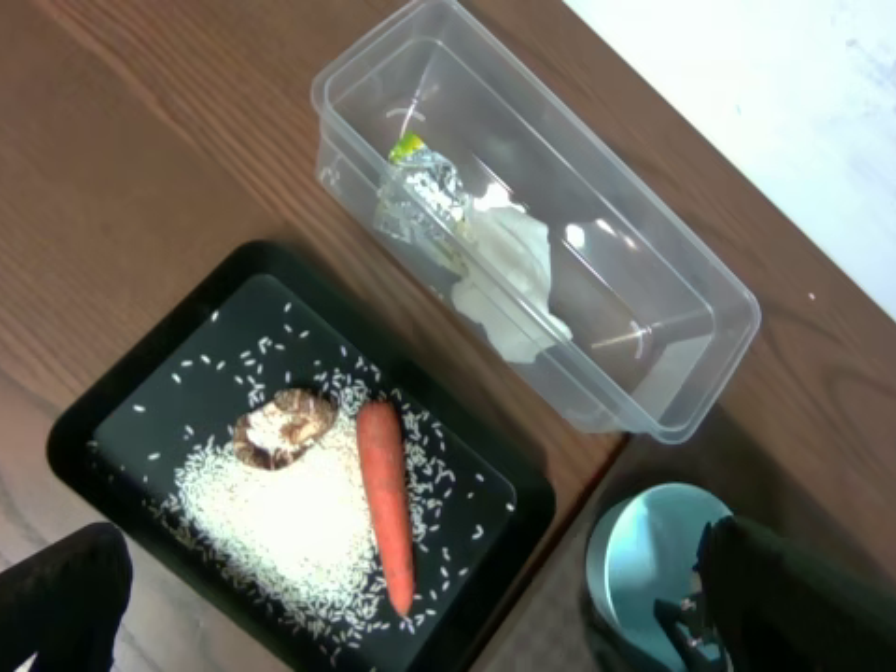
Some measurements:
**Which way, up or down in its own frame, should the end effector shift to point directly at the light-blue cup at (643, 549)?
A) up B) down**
B

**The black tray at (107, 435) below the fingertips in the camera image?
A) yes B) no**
B

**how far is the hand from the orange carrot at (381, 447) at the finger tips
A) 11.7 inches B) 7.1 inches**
A

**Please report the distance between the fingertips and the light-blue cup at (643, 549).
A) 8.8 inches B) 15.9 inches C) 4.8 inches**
B

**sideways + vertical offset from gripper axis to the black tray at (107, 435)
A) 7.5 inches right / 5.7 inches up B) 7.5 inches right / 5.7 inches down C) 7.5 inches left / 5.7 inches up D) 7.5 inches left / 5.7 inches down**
D

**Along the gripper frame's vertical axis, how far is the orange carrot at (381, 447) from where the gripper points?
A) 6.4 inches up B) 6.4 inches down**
B

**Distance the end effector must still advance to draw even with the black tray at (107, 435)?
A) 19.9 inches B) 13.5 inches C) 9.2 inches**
C

